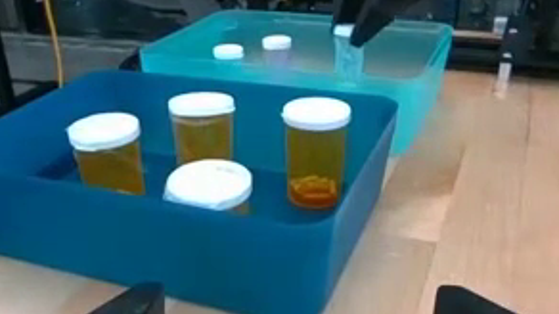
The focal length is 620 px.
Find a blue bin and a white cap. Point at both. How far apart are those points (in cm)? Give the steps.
Blue bin: at (251, 263), depth: about 31.0 cm
White cap: at (108, 129), depth: about 39.5 cm
Difference in the image plane: about 11.9 cm
Depth difference = 39.5 - 31.0 = 8.5 cm
Distance = sqrt(difference in the image plane^2 + depth difference^2) = sqrt(11.9^2 + 8.5^2) = 14.6 cm
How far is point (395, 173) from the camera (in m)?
0.480
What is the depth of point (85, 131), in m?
0.392
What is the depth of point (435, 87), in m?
0.576
